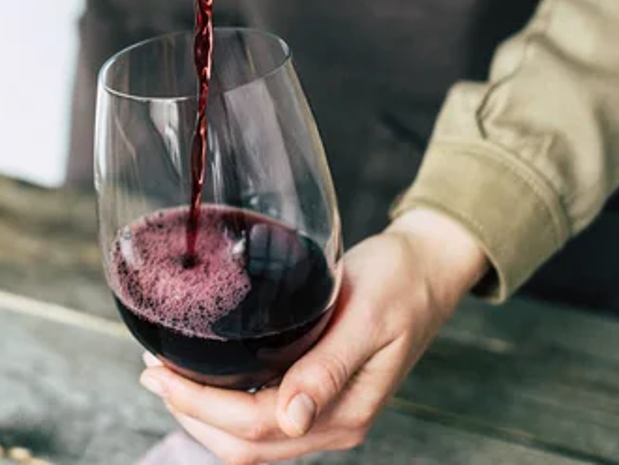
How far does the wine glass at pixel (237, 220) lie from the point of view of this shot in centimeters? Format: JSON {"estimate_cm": 66.8}
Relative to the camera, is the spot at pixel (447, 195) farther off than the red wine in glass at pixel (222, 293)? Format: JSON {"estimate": true}
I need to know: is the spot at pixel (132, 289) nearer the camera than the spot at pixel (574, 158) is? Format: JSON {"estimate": true}
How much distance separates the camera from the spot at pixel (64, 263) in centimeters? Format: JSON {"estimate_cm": 88.4}
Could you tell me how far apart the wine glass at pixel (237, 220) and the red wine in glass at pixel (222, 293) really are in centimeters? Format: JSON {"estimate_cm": 2.8}
